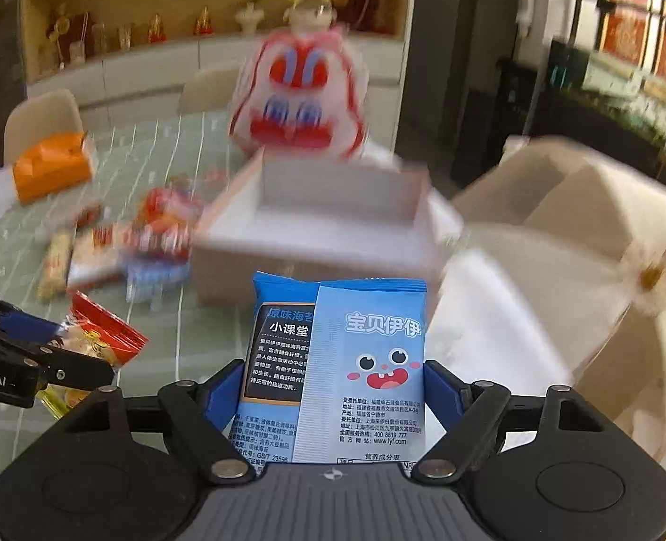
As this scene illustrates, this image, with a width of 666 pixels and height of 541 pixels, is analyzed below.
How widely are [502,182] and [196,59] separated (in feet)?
3.93

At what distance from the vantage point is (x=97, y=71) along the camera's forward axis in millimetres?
1021

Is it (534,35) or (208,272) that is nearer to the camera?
(208,272)

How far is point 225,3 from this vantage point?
118.8 cm

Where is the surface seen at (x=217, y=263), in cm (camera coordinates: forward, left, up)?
(26.6, 9.1, 0.6)

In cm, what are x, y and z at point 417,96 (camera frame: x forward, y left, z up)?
(296.0, -79.0, 164.4)

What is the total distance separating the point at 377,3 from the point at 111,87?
4.017ft

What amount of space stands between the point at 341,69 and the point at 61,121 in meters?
1.24

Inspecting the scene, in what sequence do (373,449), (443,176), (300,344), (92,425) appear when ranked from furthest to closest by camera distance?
(443,176) → (300,344) → (373,449) → (92,425)

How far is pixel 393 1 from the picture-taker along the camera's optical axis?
3.879 ft

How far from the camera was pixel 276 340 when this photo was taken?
13.1 centimetres

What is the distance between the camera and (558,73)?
155.0 centimetres

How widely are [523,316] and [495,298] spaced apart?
35mm

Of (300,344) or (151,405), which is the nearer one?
(151,405)

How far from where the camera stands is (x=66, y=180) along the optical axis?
45.6 centimetres

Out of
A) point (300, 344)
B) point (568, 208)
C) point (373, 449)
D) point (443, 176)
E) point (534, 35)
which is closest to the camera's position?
point (373, 449)

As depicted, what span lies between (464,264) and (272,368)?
28.4 cm

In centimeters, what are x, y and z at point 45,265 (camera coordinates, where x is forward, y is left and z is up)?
(29.0, 31.6, 0.9)

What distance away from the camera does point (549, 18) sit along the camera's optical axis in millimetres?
1442

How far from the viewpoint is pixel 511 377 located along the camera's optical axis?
0.25 meters

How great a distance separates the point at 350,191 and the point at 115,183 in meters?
0.37

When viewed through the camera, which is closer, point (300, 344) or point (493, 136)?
point (300, 344)

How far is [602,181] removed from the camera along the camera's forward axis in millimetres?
383
